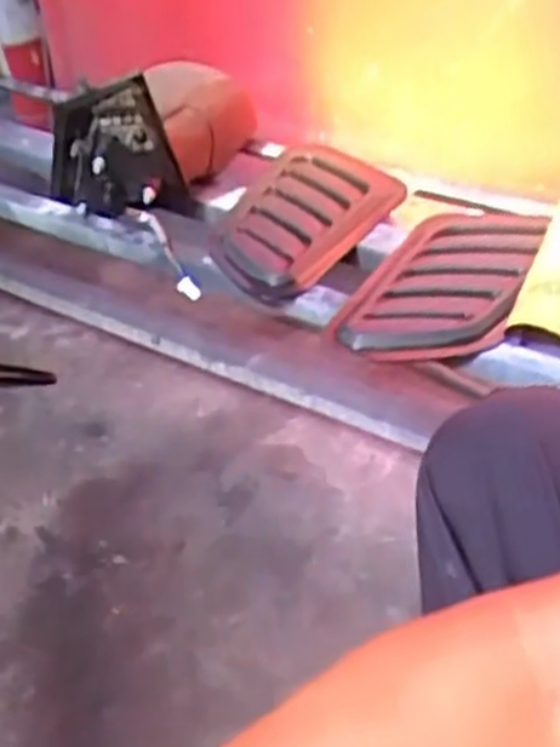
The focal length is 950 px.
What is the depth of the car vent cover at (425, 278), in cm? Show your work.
Edges: (330, 333), (548, 220)
True size ≈ 22.8 cm
Apparent size = √((548 - 330)² + (333 - 220)²) = 246 px
Distance from the camera = focal length × true size / apparent size = 950 × 22.8 / 246 = 88.0 cm
